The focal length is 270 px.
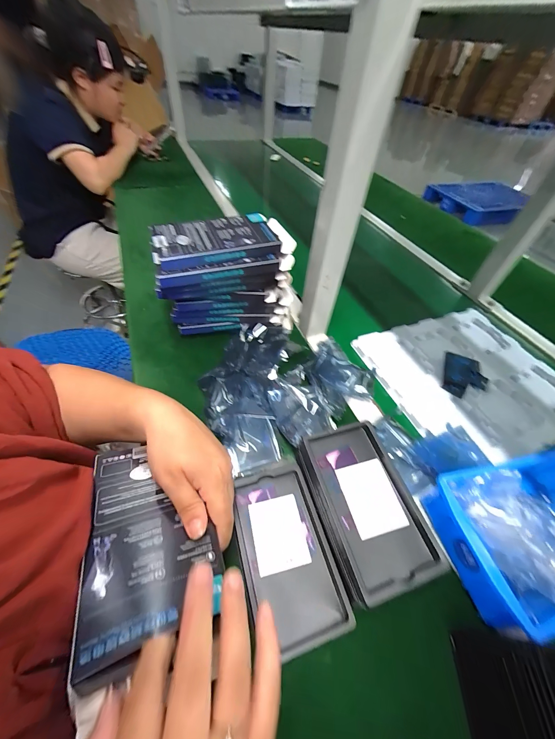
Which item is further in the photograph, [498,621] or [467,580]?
[467,580]

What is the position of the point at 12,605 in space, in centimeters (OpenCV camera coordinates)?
(-15.1, 13.5, 15.6)

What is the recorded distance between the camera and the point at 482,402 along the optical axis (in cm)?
44.3

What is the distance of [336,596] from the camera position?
27.7 centimetres

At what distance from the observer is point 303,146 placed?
5.652 ft

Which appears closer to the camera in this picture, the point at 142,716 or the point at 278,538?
the point at 142,716

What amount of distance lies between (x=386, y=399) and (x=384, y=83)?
15.38 inches

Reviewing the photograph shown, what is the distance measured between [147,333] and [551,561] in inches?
24.03

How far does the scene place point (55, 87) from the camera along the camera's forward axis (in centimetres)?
90.4

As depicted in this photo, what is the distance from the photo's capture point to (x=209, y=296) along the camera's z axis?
413 millimetres

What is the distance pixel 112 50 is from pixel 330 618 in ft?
4.970

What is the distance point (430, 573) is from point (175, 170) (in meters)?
1.376

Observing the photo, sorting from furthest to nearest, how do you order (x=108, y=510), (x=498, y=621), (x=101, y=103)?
(x=101, y=103) → (x=498, y=621) → (x=108, y=510)

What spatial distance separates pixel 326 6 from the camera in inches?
13.23

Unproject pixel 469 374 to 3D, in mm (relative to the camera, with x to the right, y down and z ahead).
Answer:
(328, 8, 466)

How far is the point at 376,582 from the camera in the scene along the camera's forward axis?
0.809 ft

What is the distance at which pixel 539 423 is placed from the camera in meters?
0.425

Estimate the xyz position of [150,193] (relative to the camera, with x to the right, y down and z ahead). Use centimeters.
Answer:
(-43.0, -59.7, 92.0)

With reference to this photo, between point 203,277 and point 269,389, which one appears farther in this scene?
point 269,389

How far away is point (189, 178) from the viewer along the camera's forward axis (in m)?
1.063

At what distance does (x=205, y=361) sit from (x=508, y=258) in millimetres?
682

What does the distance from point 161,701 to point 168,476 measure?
0.394ft

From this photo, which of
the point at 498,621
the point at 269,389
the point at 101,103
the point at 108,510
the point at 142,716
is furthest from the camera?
the point at 101,103
